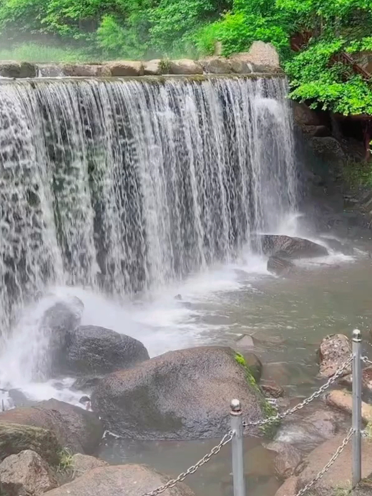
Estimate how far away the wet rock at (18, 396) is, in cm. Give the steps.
Edge pixels: (8, 400), (31, 400)
True size ≈ 23.8 cm
Size in pixels = 31 − 8 = 23 px
Focal length ≈ 610 px
Depth = focal length × true size / size in pixels = 610 × 23.8 / 23 = 631.2 cm
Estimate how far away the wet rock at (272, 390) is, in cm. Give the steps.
Edge pixels: (260, 383), (283, 396)
True size ≈ 28.4 cm
Size in pixels = √((283 − 260)² + (396 − 383)²) = 26 px
Depth = focal length × true size / size in pixels = 610 × 28.4 / 26 = 666.3 cm
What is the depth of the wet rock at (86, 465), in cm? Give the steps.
Edge pixels: (72, 476), (107, 462)
True size ≈ 30.5 cm
Size in pixels = √((107 − 72)² + (476 − 462)²) = 38 px
Depth = focal length × true size / size in pixels = 610 × 30.5 / 38 = 489.6 cm
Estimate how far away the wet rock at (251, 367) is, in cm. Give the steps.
Edge pixels: (240, 351), (258, 382)
True size ≈ 40.2 cm
Size in pixels = √((258 − 240)² + (382 − 351)²) = 36 px
Depth = focal length × true size / size in pixels = 610 × 40.2 / 36 = 681.2 cm
